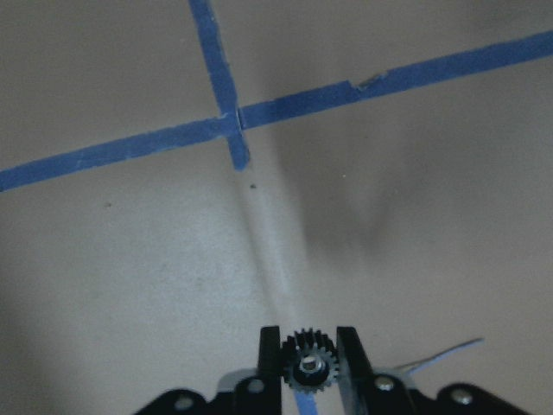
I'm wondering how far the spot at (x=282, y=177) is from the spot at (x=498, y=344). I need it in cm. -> 14.1 cm.
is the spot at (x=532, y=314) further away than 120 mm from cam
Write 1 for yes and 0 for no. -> 1
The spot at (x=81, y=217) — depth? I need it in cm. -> 20.0 cm.
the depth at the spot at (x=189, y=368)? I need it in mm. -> 221 mm.
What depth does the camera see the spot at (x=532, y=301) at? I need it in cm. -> 19.9 cm.
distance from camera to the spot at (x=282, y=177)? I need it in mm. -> 189 mm.
